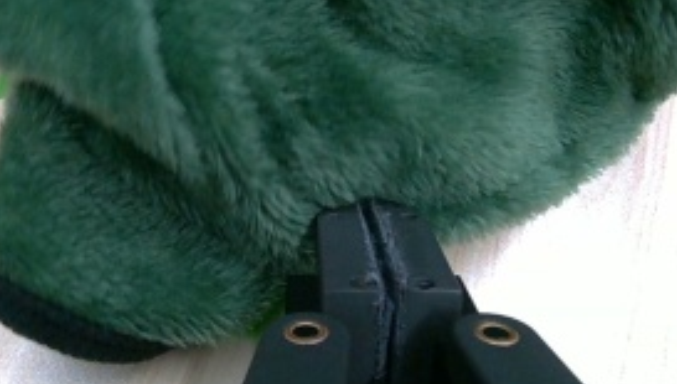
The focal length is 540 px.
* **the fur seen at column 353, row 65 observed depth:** 10.2 centimetres
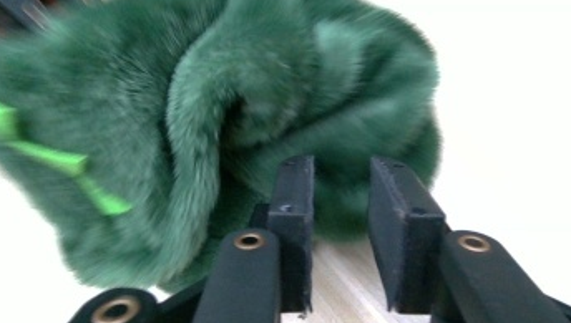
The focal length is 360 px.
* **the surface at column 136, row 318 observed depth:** 5.5 centimetres
